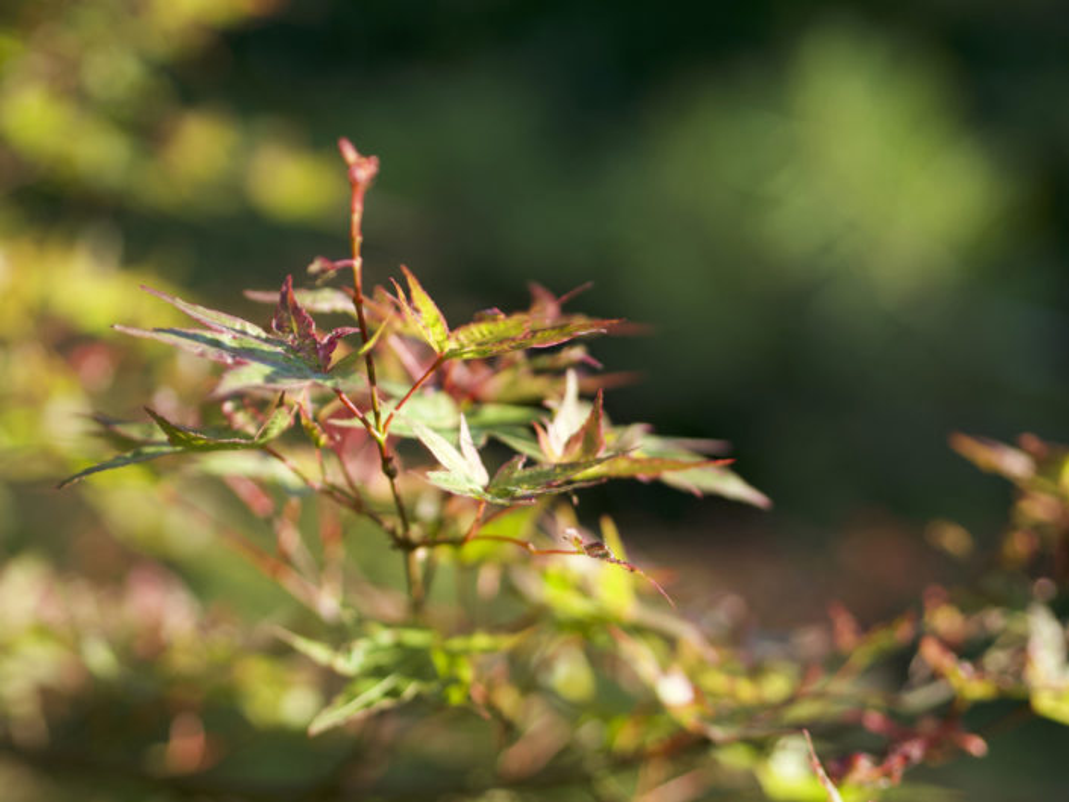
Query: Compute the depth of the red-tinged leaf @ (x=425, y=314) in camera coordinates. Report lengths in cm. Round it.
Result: Roughly 27 cm from the viewpoint.
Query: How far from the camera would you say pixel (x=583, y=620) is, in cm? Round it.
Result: It's about 36 cm away.
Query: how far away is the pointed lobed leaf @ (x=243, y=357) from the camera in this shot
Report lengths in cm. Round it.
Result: Around 26 cm.
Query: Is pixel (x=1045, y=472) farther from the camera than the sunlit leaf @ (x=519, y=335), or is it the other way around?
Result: Pixel (x=1045, y=472) is further away.
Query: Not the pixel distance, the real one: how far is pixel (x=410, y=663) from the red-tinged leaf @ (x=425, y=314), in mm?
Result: It comes to 104 mm.
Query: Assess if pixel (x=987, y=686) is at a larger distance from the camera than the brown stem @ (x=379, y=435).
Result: Yes
